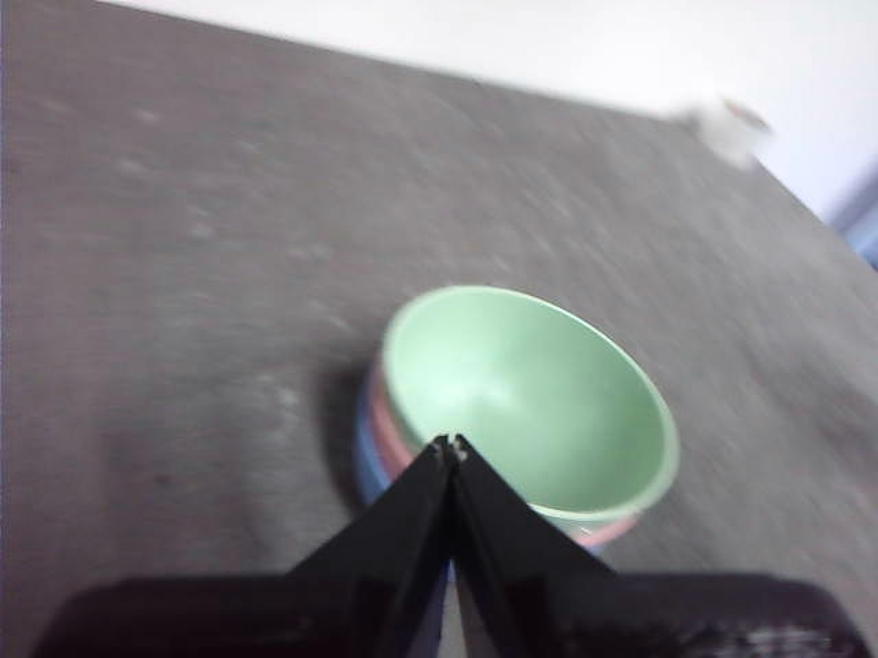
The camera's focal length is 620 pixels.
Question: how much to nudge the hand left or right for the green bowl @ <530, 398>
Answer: The left/right displacement of the green bowl @ <530, 398> relative to the tool tip is 0.051 m right.

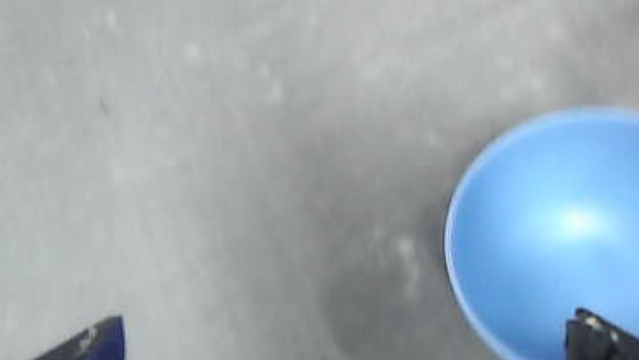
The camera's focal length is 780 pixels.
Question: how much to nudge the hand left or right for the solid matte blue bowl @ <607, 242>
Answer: The left/right displacement of the solid matte blue bowl @ <607, 242> relative to the tool tip is 0.148 m right.

